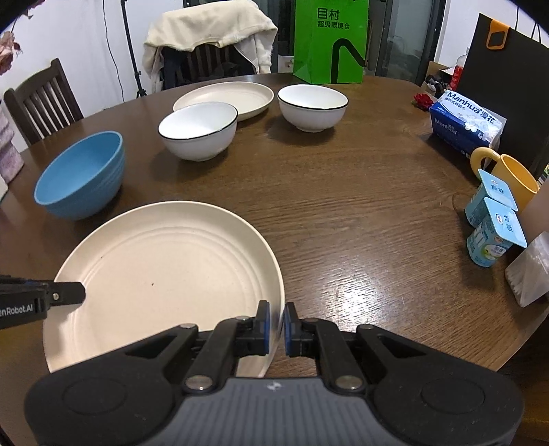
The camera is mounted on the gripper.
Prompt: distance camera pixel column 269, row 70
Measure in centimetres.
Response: 119.3 cm.

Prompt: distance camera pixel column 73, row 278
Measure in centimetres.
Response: 16.6 cm.

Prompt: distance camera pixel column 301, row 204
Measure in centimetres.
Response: 30.6 cm.

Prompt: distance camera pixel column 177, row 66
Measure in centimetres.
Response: 102.7 cm.

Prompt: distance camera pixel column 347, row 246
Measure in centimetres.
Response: 27.1 cm.

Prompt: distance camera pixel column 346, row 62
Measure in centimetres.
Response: 53.6 cm.

